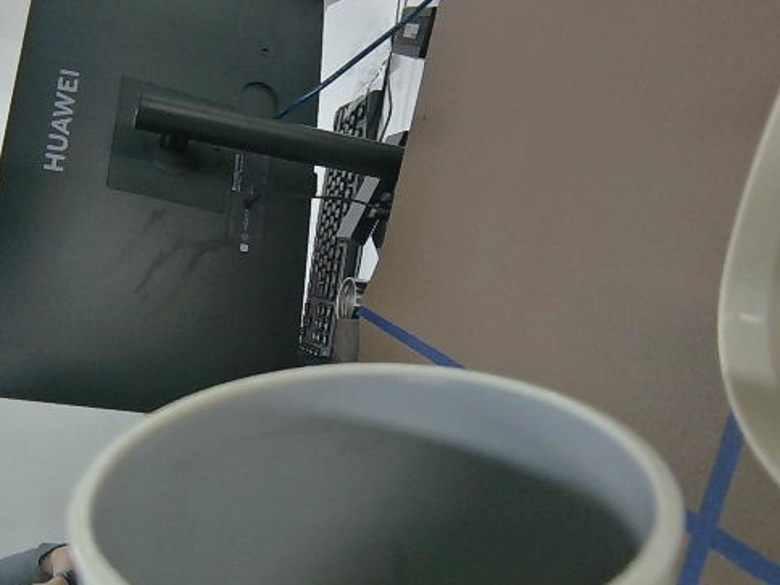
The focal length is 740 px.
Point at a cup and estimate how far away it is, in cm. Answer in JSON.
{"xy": [334, 524], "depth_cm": 14.5}
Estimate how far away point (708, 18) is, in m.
0.366
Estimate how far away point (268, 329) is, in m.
0.772
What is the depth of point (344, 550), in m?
0.145
